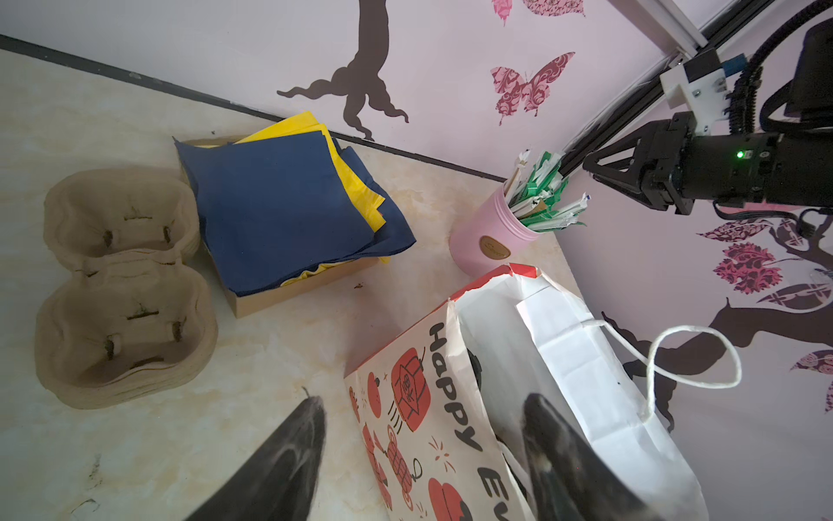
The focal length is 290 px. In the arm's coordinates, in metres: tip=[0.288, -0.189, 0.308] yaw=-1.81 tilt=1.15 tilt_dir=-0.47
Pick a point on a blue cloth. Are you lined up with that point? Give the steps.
Blue cloth: at (282, 221)
Spot straight below the gripper: (289, 459)
Offset right in the image ≈ -0.074 m
Offset up in the image ≈ 0.236 m
Image right, in the arm's axes = (cos(yaw), sin(yaw)) = (cos(-1.81), sin(-1.81)) = (-0.237, -0.972)
Image up, in the arm's axes = (-sin(yaw), cos(yaw)) = (0.972, -0.237)
Move = offset right × image right + offset up × image up = -0.074 × (-0.237, -0.972) + 0.236 × (0.972, -0.237) = (0.247, 0.016) m
Target = tip + move = (0.288, -0.189) + (0.247, 0.016) = (0.535, -0.173) m
Distance to move = √(0.247² + 0.016²) = 0.248 m
Lined up (within 0.02 m)? 0.248 ≥ 0.02, so no
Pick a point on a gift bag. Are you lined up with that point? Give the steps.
Gift bag: at (441, 429)
Spot straight below the gripper: (289, 459)
Offset right in the image ≈ 0.059 m
Offset up in the image ≈ 0.007 m
Image right, in the arm's axes = (cos(yaw), sin(yaw)) = (cos(-1.81), sin(-1.81)) = (-0.237, -0.972)
Image up, in the arm's axes = (-sin(yaw), cos(yaw)) = (0.972, -0.237)
Move = offset right × image right + offset up × image up = 0.059 × (-0.237, -0.972) + 0.007 × (0.972, -0.237) = (-0.007, -0.059) m
Target = tip + move = (0.288, -0.189) + (-0.007, -0.059) = (0.281, -0.248) m
Distance to move = √((-0.007)² + (-0.059)²) = 0.059 m
Lined up (within 0.02 m)? 0.059 ≥ 0.02, so no
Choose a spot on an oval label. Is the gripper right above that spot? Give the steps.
Oval label: at (493, 248)
Spot straight below the gripper: (289, 459)
Offset right in the image ≈ 0.249 m
Offset up in the image ≈ 0.278 m
Image right, in the arm's axes = (cos(yaw), sin(yaw)) = (cos(-1.81), sin(-1.81)) = (-0.237, -0.972)
Image up, in the arm's axes = (-sin(yaw), cos(yaw)) = (0.972, -0.237)
Move = offset right × image right + offset up × image up = 0.249 × (-0.237, -0.972) + 0.278 × (0.972, -0.237) = (0.211, -0.308) m
Target = tip + move = (0.288, -0.189) + (0.211, -0.308) = (0.499, -0.497) m
Distance to move = √(0.211² + (-0.308)²) = 0.373 m
Lined up (within 0.02 m)? 0.373 ≥ 0.02, so no
